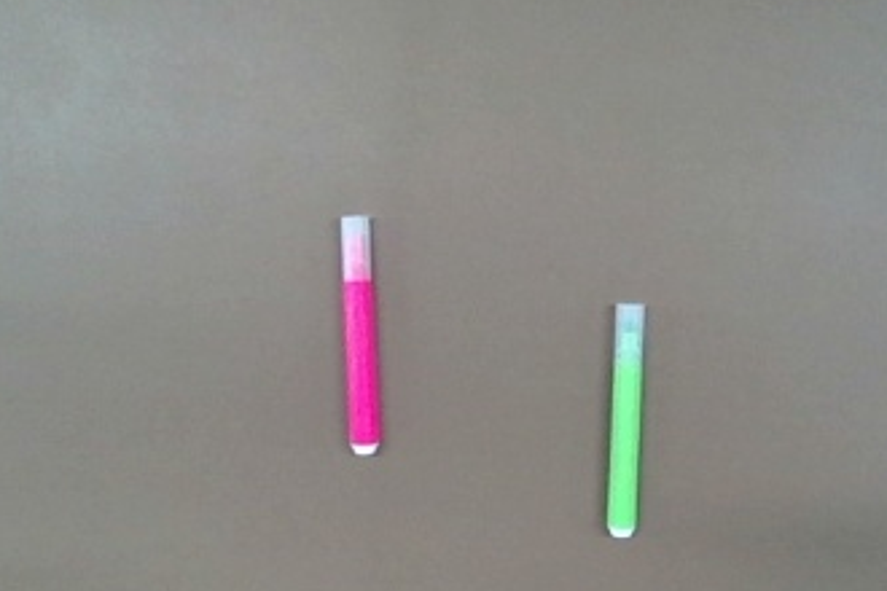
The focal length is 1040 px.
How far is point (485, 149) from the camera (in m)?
0.570
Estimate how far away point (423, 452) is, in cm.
59.4
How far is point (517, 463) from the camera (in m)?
0.594
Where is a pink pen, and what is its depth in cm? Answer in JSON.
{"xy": [356, 226], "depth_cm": 57.4}
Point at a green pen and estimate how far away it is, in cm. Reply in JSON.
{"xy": [630, 312], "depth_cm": 57.8}
